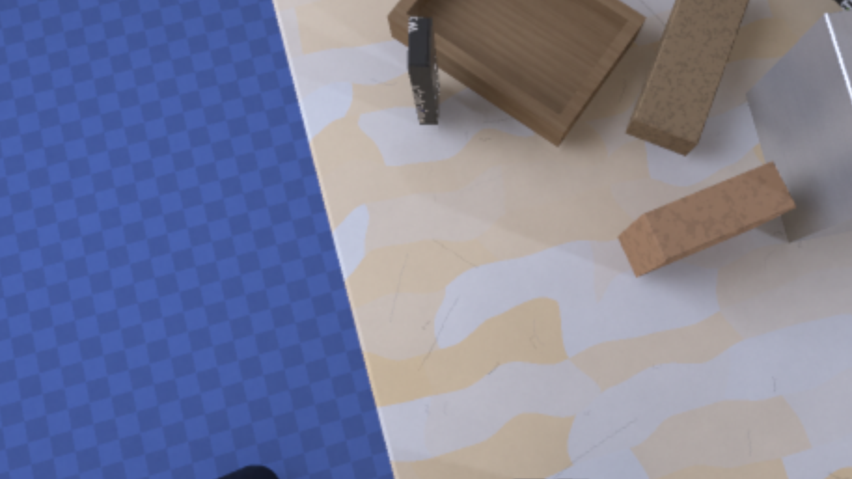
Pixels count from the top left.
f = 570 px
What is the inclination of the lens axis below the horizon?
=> 76 deg
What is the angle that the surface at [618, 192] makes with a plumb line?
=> 90 deg
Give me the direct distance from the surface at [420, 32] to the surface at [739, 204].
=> 5.4 inches
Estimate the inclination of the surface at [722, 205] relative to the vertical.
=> 90 deg
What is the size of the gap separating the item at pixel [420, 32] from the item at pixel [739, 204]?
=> 3.8 inches
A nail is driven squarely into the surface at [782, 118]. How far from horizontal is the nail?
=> 0 deg
